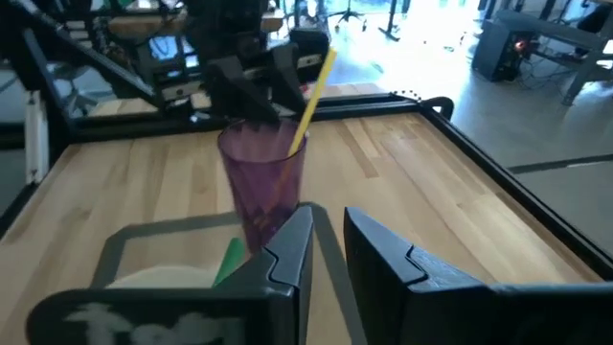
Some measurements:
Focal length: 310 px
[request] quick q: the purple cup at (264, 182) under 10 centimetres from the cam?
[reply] No.
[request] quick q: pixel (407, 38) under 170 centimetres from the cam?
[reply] No.
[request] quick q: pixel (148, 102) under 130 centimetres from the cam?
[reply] Yes.
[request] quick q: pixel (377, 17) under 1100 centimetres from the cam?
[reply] Yes.
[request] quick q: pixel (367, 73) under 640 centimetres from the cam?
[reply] Yes.
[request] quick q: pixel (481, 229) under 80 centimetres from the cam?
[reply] Yes.
